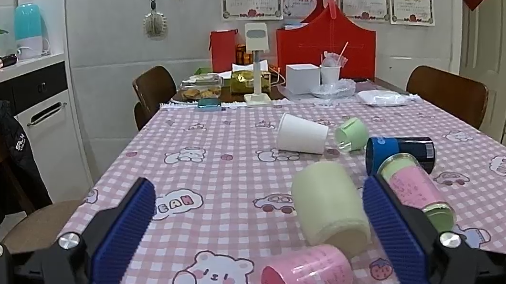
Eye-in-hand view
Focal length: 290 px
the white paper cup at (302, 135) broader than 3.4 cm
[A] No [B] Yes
B
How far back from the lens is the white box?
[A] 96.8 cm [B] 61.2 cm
A
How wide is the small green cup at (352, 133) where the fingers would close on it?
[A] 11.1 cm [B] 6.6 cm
B
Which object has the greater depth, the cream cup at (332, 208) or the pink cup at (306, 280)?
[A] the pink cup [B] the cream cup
B
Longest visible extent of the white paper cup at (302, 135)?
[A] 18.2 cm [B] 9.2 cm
B
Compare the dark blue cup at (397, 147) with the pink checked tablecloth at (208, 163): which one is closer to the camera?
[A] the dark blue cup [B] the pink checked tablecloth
A
